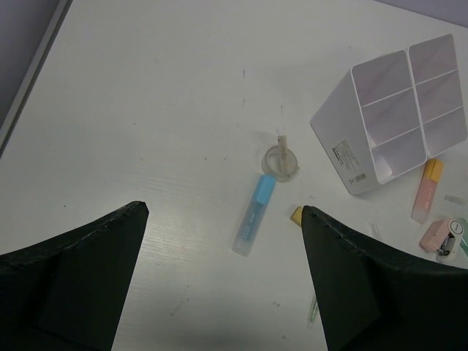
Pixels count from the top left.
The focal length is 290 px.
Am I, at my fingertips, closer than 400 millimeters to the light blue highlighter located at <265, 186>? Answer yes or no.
yes
